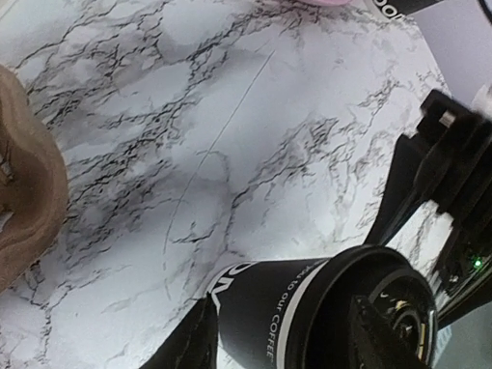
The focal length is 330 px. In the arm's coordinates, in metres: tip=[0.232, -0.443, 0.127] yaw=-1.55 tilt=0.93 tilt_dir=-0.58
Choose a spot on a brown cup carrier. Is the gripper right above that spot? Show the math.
Brown cup carrier: pixel (15, 170)
Where the gripper would land: (171, 275)
Gap right in the image ≈ -0.098 m
Gap up in the image ≈ 0.051 m
Image right, in the arm's axes = (cos(yaw), sin(yaw)) = (cos(-1.55), sin(-1.55)) = (0.021, -1.000)
Image up, in the arm's axes = (-sin(yaw), cos(yaw)) = (1.000, 0.021)
Move = gap right · image right + gap up · image up = -0.098 · (0.021, -1.000) + 0.051 · (1.000, 0.021) = (0.049, 0.099) m
New position = tip + move = (0.232, -0.443) + (0.049, 0.099) = (0.281, -0.344) m
Length of the move = √(0.049² + 0.099²) = 0.110 m
Lined up (within 0.02 m)? 0.110 ≥ 0.02, so no
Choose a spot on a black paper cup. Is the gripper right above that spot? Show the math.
Black paper cup: pixel (270, 301)
Where the gripper would land: (171, 275)
Gap right in the image ≈ 0.021 m
Gap up in the image ≈ -0.004 m
Image right, in the arm's axes = (cos(yaw), sin(yaw)) = (cos(-1.55), sin(-1.55)) = (0.021, -1.000)
Image up, in the arm's axes = (-sin(yaw), cos(yaw)) = (1.000, 0.021)
Move = gap right · image right + gap up · image up = 0.021 · (0.021, -1.000) + (-0.004) · (1.000, 0.021) = (-0.004, -0.021) m
New position = tip + move = (0.232, -0.443) + (-0.004, -0.021) = (0.228, -0.464) m
Length of the move = √((-0.004)² + (-0.021)²) = 0.021 m
Lined up (within 0.02 m)? 0.021 ≥ 0.02, so no
